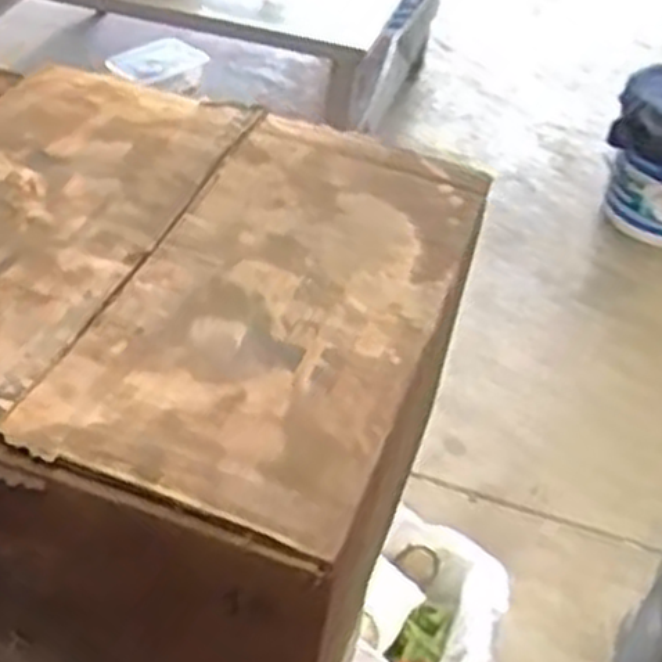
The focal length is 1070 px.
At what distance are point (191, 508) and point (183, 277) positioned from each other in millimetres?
126

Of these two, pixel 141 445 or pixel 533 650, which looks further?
pixel 533 650

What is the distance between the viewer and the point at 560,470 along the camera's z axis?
1.661 m

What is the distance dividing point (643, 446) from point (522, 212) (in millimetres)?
621

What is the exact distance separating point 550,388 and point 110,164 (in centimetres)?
133.5

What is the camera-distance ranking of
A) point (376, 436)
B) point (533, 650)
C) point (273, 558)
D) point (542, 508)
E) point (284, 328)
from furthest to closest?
point (542, 508) → point (533, 650) → point (284, 328) → point (376, 436) → point (273, 558)

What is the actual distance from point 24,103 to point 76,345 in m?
0.194

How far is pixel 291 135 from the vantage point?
0.541m

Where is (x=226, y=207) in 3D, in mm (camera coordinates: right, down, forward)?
(-49, -58, 495)

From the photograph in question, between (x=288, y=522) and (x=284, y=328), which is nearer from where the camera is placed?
(x=288, y=522)

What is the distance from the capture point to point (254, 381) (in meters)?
0.409

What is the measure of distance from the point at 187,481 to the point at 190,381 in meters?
0.054

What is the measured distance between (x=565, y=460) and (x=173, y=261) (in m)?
1.296

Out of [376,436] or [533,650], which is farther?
[533,650]

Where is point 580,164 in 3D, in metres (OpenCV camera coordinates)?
(0.496, -0.338, 2.230)

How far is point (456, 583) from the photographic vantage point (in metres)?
1.225

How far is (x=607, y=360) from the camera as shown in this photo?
1811 mm

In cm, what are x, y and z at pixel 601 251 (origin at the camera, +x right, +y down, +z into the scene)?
(50.1, -15.2, 209.2)

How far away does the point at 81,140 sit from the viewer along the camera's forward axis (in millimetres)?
525

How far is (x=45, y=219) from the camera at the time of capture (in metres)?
0.474

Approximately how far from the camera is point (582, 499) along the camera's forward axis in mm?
1605

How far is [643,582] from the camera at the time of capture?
1.498 metres

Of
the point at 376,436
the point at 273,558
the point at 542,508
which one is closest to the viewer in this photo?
the point at 273,558
